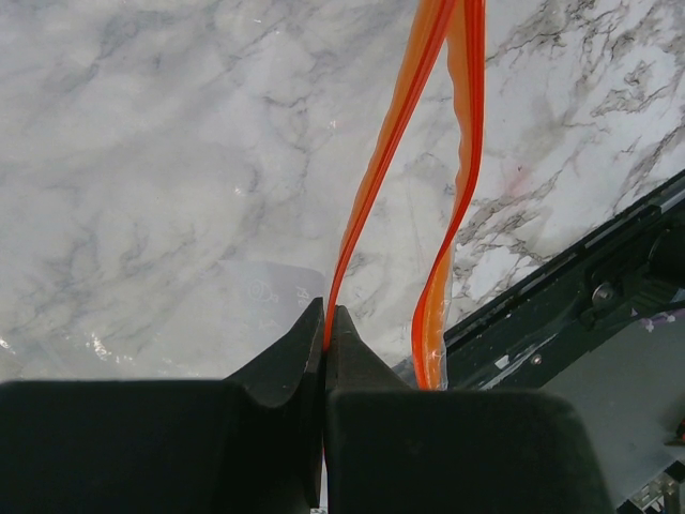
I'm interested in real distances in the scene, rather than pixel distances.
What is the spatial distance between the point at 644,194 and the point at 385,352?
0.311 meters

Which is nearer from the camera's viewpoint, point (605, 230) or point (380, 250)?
point (380, 250)

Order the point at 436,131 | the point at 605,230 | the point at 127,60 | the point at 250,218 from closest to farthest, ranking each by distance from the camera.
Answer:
the point at 127,60 → the point at 250,218 → the point at 436,131 → the point at 605,230

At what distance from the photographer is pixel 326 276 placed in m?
0.314

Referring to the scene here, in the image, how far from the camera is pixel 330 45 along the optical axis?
25.5 cm

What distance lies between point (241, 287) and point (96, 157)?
0.117 meters

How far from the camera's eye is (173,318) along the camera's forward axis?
280 millimetres

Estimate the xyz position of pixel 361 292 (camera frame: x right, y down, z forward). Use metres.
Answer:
(0.012, 0.024, 0.331)

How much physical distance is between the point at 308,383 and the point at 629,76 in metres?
0.415

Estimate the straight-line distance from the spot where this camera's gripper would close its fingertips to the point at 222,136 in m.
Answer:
0.154

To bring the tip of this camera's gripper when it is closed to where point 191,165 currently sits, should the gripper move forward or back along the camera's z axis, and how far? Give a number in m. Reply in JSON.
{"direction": "forward", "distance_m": 0.101}

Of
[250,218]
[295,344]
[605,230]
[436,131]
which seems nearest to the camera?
[295,344]

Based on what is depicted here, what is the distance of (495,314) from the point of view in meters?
0.399

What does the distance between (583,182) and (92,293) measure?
40.4 cm

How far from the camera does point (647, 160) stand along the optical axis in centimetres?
40.2

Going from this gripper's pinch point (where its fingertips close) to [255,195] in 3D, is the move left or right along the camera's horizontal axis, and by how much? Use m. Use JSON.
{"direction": "left", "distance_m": 0.052}

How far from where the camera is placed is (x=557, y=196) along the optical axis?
37.4 centimetres

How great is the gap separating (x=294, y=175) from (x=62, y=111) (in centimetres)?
13.1

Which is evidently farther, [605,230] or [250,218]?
[605,230]

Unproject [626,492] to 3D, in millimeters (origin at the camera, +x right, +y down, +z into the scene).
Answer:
(448, 366, 660)

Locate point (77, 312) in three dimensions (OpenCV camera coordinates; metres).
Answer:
(-0.165, 0.031, 0.256)

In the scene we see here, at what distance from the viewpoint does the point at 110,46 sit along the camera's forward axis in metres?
0.215

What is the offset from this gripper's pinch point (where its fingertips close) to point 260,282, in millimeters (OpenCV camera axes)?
(-53, -5, 146)

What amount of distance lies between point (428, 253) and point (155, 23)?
0.240 metres

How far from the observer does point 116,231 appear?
248 millimetres

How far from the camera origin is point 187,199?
0.257 meters

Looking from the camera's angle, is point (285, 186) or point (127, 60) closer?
point (127, 60)
